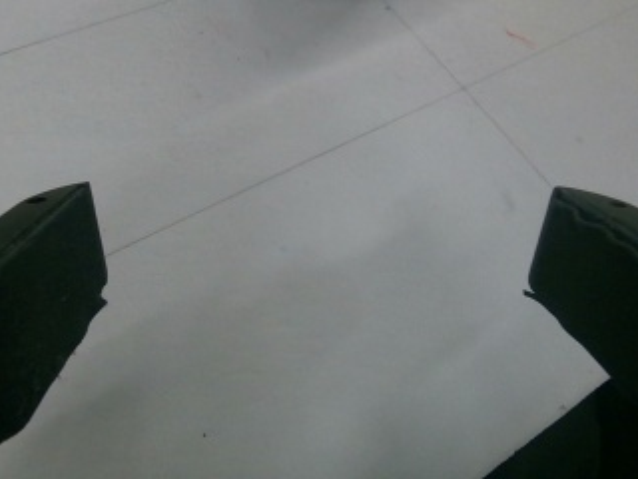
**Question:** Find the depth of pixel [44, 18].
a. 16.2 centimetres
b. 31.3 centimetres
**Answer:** a. 16.2 centimetres

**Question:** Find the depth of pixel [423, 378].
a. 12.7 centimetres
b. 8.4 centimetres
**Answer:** a. 12.7 centimetres

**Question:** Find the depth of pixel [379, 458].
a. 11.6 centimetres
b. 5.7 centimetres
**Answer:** a. 11.6 centimetres

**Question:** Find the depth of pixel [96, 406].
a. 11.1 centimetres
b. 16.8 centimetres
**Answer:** a. 11.1 centimetres

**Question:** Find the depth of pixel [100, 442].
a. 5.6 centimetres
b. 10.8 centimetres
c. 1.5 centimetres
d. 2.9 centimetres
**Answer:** b. 10.8 centimetres

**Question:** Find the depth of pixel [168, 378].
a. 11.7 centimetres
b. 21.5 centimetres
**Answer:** a. 11.7 centimetres

